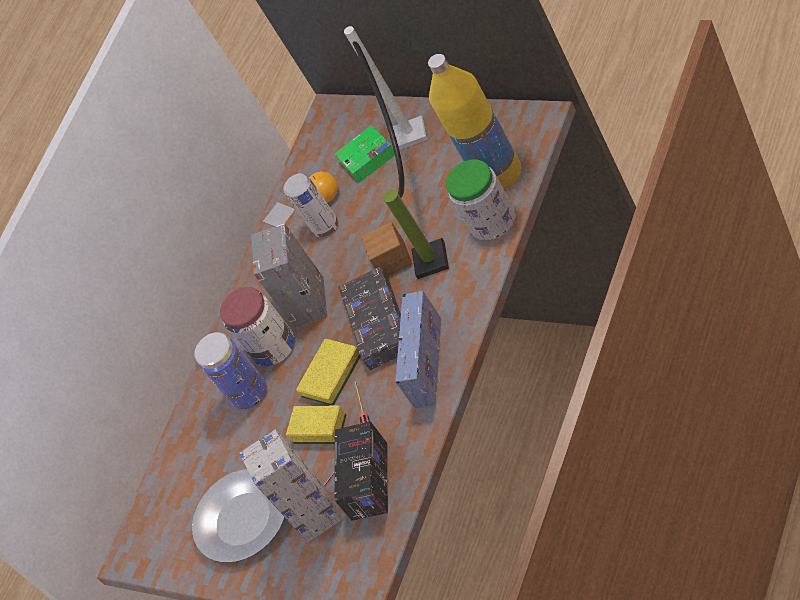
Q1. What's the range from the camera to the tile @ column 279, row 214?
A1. About 342 cm.

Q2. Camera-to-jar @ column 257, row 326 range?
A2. About 313 cm.

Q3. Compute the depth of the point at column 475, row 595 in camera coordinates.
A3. About 374 cm.

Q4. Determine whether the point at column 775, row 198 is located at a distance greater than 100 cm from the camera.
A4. Yep.

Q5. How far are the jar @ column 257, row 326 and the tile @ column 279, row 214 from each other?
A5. About 36 cm.

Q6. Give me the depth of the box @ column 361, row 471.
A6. About 292 cm.

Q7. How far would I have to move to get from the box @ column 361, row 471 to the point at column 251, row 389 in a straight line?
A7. About 32 cm.

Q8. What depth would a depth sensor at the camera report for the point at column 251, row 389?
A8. About 315 cm.

